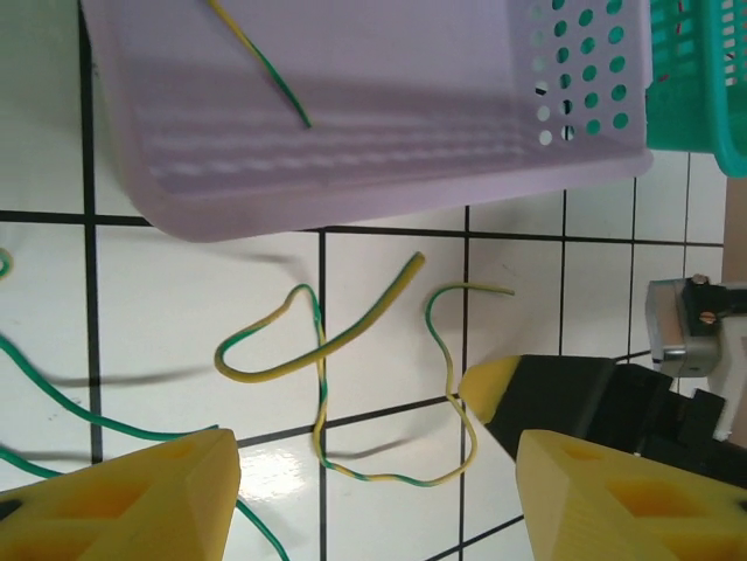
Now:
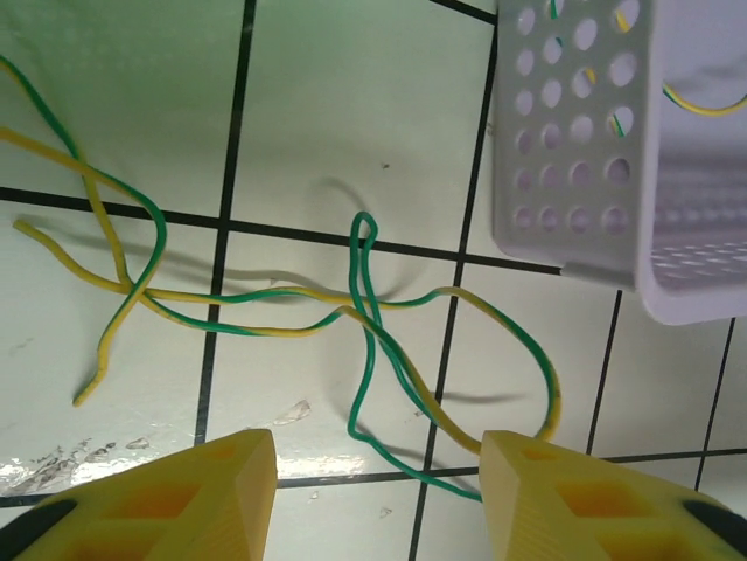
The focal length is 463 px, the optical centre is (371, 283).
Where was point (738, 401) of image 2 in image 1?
[490, 337]
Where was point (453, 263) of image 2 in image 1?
[78, 227]
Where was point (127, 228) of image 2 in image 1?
out of view
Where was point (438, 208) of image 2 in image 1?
[39, 165]
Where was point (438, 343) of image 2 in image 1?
[78, 320]
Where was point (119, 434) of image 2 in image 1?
out of view
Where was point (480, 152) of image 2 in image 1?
[89, 98]
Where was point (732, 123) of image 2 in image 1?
[416, 62]
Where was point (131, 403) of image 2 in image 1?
out of view
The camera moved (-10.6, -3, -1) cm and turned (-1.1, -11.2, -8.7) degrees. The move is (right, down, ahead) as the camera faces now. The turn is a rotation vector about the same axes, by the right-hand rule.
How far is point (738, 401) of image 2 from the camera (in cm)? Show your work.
Match in image 1: (490, 337)
Lens distortion: small
Without the rotation = (490, 337) rotated by (1.1, 11.2, 8.7) degrees = (582, 357)
Parallax in x = 582 − 738 = -156 px
Pixels from centre = 582 − 371 = 211 px
Depth = (focal length × move right − pixels from centre × move ahead) ÷ parallax = (463 × (-10.6) − 211 × (-1)) ÷ (-156) = (-4907.8 − (-211)) ÷ (-156) = -4696.8 ÷ (-156) = 30.1 cm
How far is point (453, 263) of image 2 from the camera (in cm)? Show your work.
Match in image 1: (78, 227)
Lens distortion: small
Without the rotation = (78, 227) rotated by (1.1, 11.2, 8.7) degrees = (202, 190)
Parallax in x = 202 − 453 = -251 px
Pixels from centre = 202 − 371 = -169 px
Depth = (focal length × move right − pixels from centre × move ahead) ÷ parallax = (463 × (-10.6) − (-169) × (-1)) ÷ (-251) = (-4907.8 − 169) ÷ (-251) = -5076.8 ÷ (-251) = 20.2 cm
